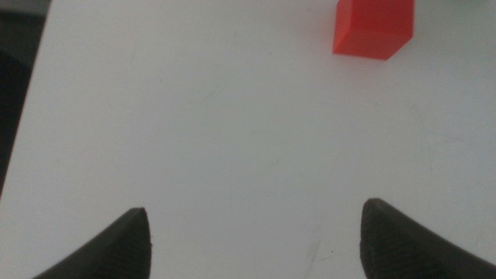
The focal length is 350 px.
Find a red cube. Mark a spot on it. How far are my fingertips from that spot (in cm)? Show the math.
Where the fingertips would meet: pixel (262, 225), depth ≈ 11.9 cm
Red cube: pixel (374, 28), depth ≈ 26.6 cm
Ahead = object depth − fingertip depth = 26.6 − 11.9 = 14.7 cm
Right of the fingertips ≈ 8.9 cm
Down from the fingertips ≈ -11.4 cm
Distance = √(ahead² + right² + down²) = √(14.7² + 8.9² + (-11.4)²) = 20.6 cm
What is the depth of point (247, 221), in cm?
29.7
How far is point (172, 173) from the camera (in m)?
0.301
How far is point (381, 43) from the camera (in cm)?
28.6
